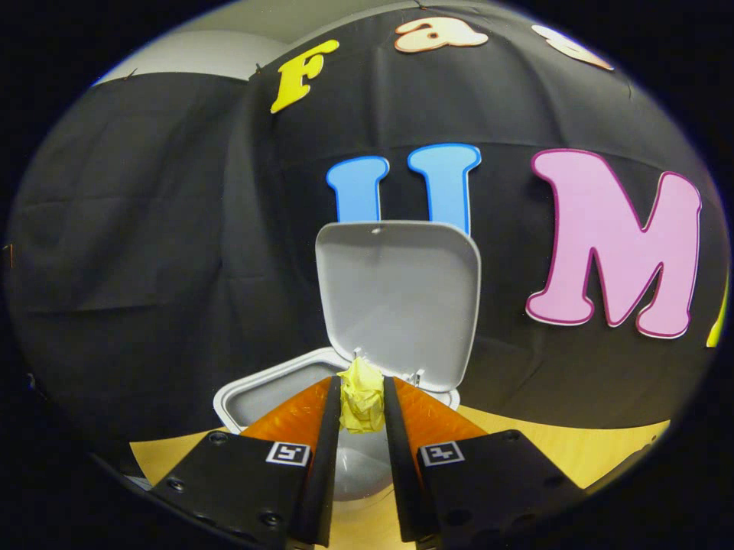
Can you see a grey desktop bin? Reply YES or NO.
YES
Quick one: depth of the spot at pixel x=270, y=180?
57.5cm
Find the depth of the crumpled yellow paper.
12.0cm
